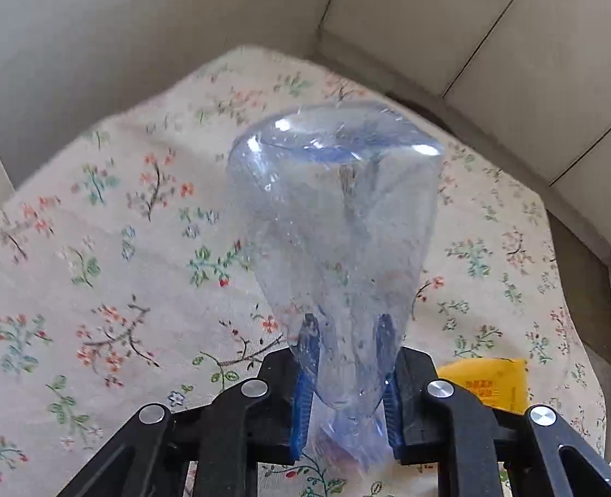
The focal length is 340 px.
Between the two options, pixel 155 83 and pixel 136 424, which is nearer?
pixel 136 424

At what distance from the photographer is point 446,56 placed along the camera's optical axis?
691 millimetres

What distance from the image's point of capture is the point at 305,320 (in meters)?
0.084

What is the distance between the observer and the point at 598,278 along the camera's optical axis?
0.772 meters

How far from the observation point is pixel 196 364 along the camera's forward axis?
0.595 feet

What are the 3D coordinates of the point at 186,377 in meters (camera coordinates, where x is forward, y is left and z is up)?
(0.176, 0.070, -0.073)

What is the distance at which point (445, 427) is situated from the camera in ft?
0.225

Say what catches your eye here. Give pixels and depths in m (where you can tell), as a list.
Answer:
- crushed clear plastic bottle (339, 235)
- yellow wrapper (487, 381): 0.211 m

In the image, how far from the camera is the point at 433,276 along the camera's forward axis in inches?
9.83

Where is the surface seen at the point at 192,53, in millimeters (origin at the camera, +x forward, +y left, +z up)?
(477, 200, 322)

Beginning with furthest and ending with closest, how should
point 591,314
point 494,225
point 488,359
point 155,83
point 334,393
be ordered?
1. point 591,314
2. point 155,83
3. point 494,225
4. point 488,359
5. point 334,393

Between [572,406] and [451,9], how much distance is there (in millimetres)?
817

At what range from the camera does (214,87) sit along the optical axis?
0.977 ft

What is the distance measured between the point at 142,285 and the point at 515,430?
204 mm

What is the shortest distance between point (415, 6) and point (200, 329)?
2.745 ft

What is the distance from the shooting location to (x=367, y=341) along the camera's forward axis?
85 millimetres

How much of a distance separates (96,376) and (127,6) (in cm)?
40.6

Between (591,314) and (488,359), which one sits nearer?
(488,359)
